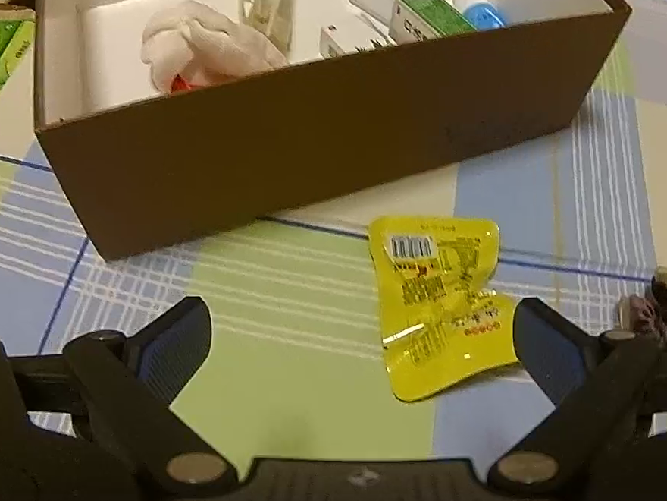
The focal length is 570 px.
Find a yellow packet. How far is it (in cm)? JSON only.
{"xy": [447, 329], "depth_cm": 29.0}
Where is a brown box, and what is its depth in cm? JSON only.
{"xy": [148, 168], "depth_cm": 25.8}
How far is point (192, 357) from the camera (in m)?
0.12
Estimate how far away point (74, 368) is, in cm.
8.2
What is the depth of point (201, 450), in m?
0.06
